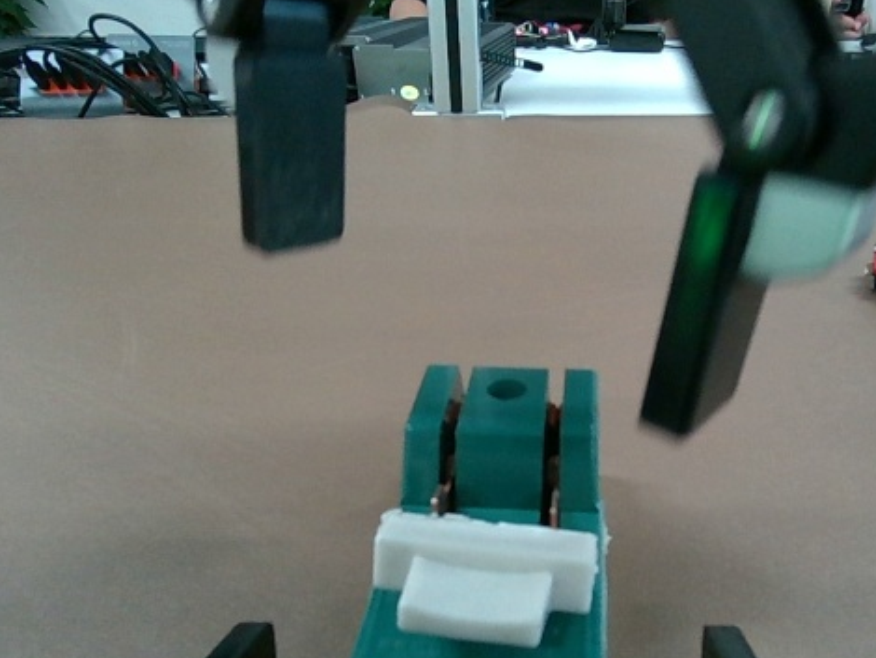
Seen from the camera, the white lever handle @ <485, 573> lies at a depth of 12.1 centimeters.
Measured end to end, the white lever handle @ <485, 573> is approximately 3.7 centimeters.
